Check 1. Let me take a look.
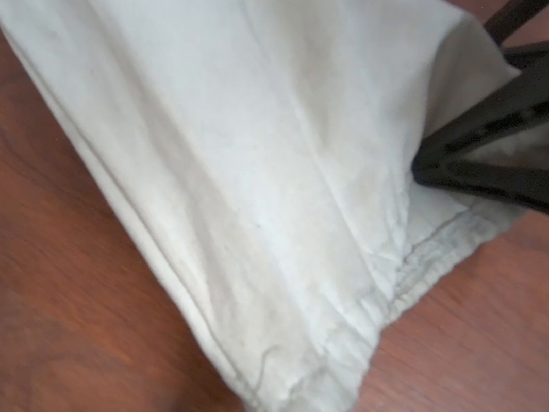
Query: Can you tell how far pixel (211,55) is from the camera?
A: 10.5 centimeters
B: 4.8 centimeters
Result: A
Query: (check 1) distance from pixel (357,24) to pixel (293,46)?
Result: 2.0 centimeters.
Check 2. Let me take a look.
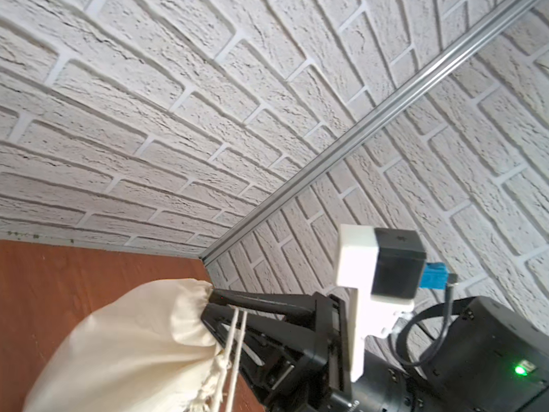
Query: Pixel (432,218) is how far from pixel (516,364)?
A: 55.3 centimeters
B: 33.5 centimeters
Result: A
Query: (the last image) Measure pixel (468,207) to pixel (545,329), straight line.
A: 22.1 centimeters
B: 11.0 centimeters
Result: A
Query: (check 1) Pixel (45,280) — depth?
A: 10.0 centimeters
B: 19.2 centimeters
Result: A
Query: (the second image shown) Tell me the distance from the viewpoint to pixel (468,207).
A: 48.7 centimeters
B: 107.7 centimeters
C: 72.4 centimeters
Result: C
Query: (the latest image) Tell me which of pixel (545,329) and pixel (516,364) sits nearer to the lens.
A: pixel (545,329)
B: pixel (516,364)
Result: B
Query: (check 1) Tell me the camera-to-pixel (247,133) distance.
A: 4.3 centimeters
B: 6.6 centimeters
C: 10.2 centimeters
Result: C
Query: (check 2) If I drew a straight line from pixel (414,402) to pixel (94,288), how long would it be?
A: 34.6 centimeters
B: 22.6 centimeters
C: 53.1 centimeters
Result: C
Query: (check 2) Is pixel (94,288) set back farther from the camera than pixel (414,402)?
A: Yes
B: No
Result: A
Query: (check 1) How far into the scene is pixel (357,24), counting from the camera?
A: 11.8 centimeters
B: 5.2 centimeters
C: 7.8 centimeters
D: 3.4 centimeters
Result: A
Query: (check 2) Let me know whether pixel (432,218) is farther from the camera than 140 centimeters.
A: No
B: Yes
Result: A
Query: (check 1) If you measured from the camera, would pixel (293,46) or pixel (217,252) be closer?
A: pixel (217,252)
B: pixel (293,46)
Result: A
